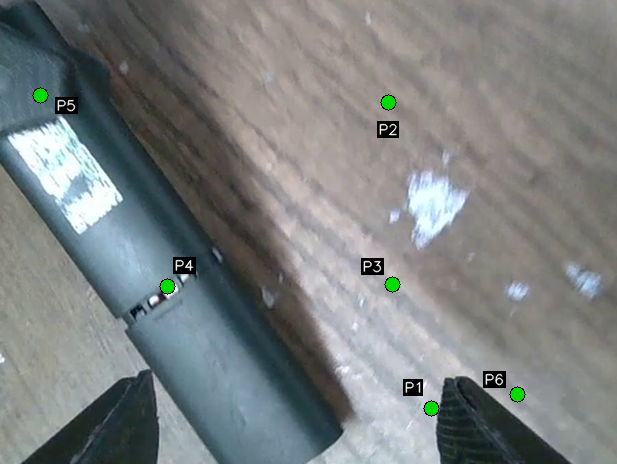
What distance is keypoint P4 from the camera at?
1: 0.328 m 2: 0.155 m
2
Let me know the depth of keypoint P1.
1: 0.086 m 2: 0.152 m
2
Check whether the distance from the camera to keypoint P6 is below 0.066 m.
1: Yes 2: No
2
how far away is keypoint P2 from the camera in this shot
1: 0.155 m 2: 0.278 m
1
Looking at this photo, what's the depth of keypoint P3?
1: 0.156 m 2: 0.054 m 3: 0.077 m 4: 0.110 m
1
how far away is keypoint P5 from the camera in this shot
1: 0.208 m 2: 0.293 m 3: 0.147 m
3
